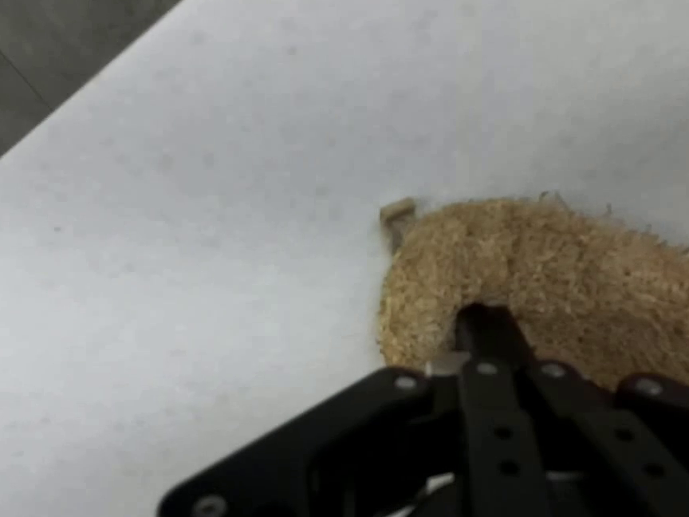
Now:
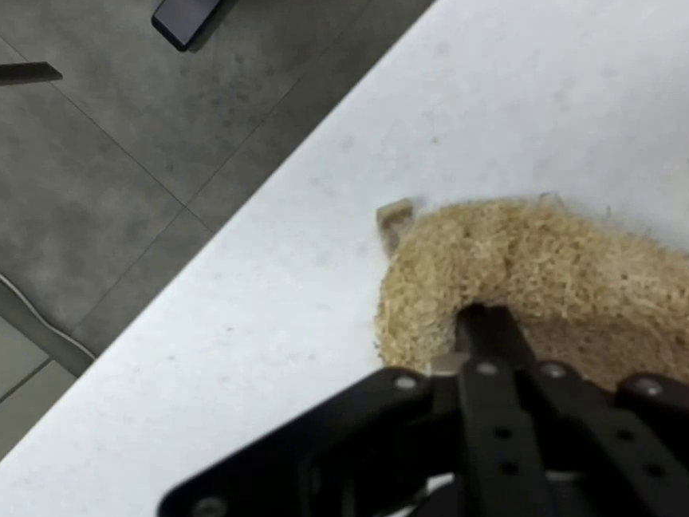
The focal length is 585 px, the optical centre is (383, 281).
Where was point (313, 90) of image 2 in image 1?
hidden
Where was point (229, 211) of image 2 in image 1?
hidden
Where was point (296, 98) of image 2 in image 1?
hidden
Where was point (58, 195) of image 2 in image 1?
out of view
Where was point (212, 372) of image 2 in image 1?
[30, 276]
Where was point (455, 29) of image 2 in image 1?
out of view
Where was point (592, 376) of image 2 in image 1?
moved
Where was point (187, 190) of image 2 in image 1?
hidden
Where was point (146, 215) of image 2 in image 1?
hidden
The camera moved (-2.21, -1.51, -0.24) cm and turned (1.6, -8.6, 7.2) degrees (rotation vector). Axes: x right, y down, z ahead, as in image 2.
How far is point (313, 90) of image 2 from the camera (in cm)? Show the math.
Match in image 1: hidden, so can't triangulate
Estimated depth ≈ 102.9 cm
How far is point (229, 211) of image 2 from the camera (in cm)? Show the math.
Match in image 1: hidden, so can't triangulate
Estimated depth ≈ 113.2 cm
